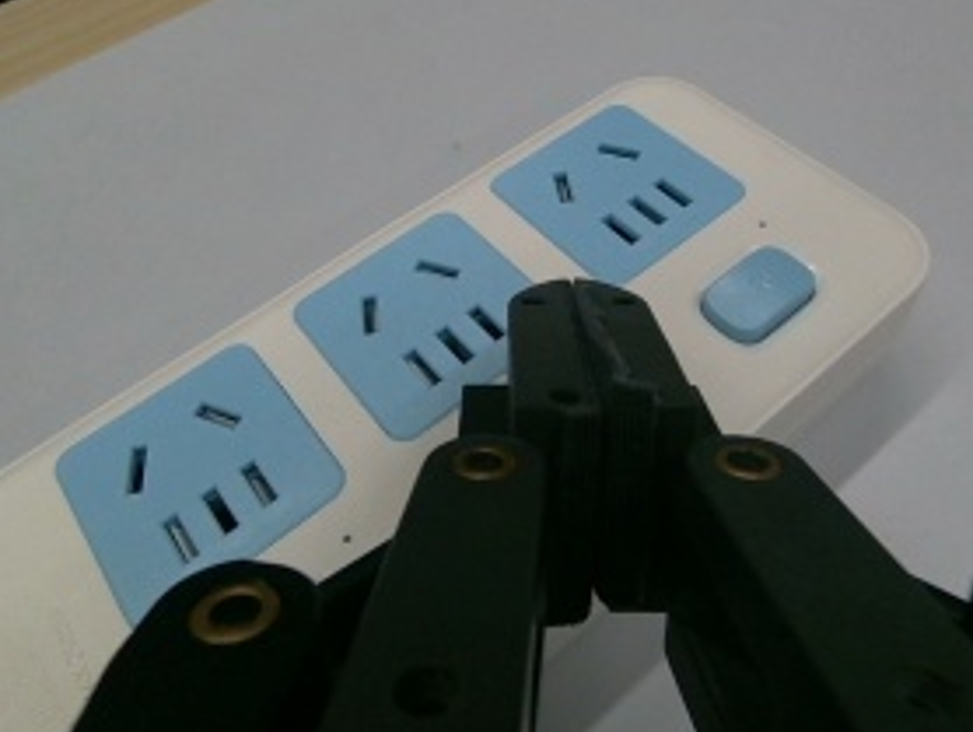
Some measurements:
Query: How wide should I open the fingers to get around the small blue switch?
Result: about 12 millimeters
Query: Give me the direct distance from the small blue switch near (757, 295) to the strip near (390, 383).
Result: about 59 millimeters
